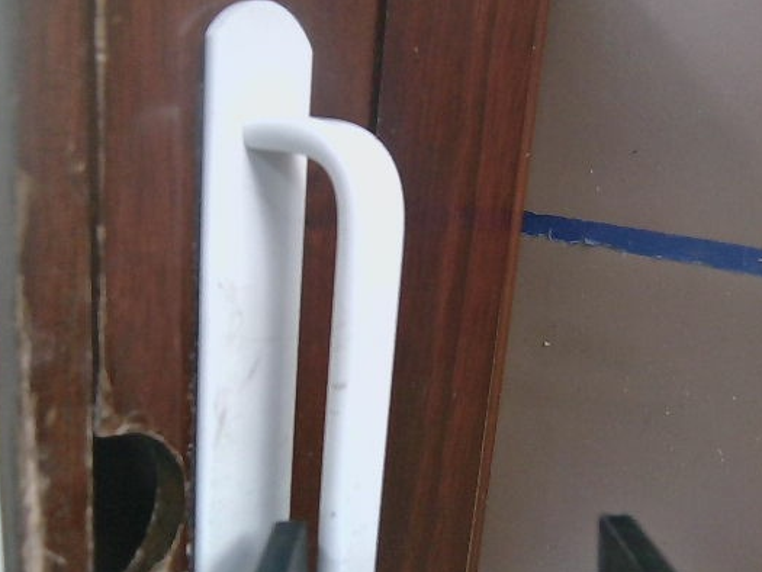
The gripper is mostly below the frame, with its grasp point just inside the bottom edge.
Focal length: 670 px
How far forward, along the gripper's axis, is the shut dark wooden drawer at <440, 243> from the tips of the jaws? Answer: about 0.070 m
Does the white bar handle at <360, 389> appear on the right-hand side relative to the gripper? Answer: nope
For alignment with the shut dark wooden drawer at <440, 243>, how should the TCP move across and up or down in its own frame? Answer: right by 0.001 m, up by 0.071 m
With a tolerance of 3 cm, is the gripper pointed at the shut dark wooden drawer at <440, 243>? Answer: nope
